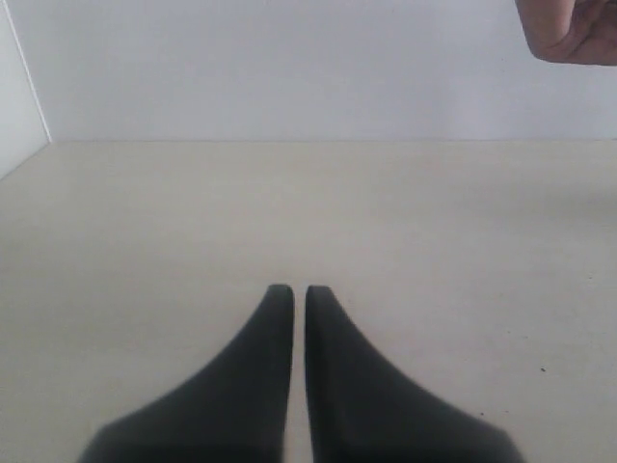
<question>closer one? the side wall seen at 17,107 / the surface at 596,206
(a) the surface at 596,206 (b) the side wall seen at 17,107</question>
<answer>a</answer>
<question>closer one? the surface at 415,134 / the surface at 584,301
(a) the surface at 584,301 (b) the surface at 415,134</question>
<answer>a</answer>
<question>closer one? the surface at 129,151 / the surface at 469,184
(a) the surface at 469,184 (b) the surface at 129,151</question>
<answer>a</answer>
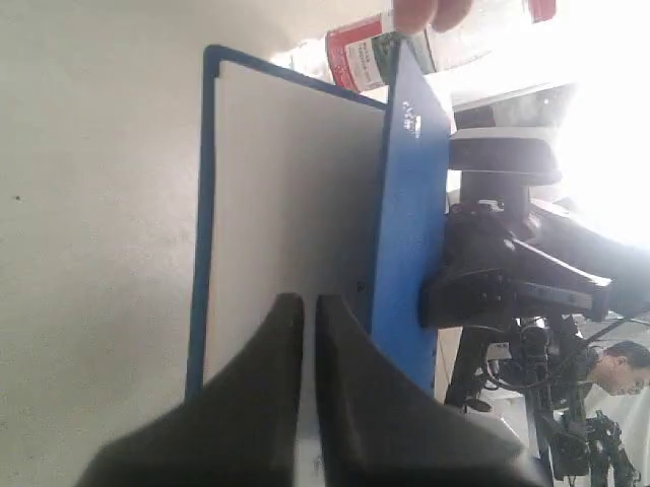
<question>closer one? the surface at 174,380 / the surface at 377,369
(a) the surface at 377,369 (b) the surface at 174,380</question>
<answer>a</answer>
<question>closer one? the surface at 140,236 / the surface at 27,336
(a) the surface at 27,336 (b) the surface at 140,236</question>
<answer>a</answer>
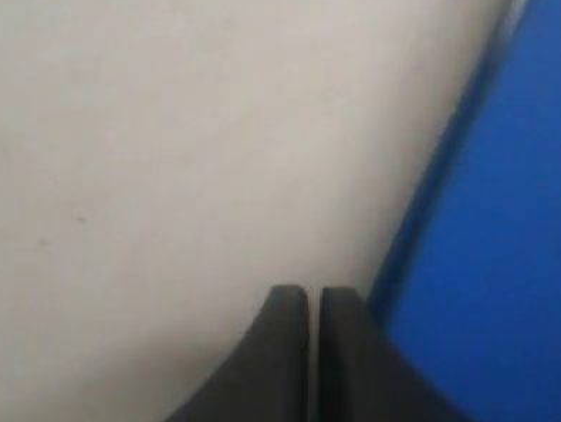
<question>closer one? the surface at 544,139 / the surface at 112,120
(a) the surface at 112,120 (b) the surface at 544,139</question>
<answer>a</answer>
